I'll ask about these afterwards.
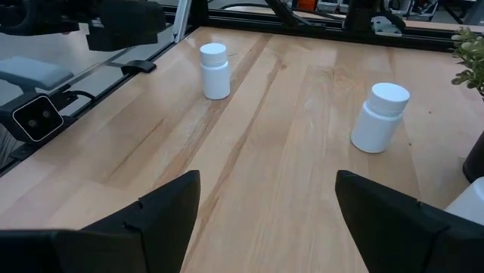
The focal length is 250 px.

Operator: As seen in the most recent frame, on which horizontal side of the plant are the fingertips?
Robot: Left.
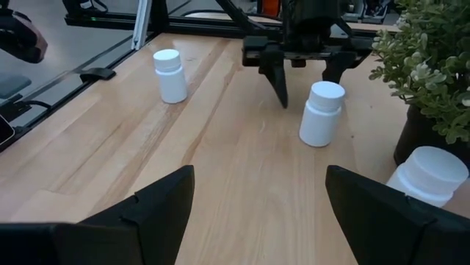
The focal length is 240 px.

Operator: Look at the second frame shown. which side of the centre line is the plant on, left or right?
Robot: Right.
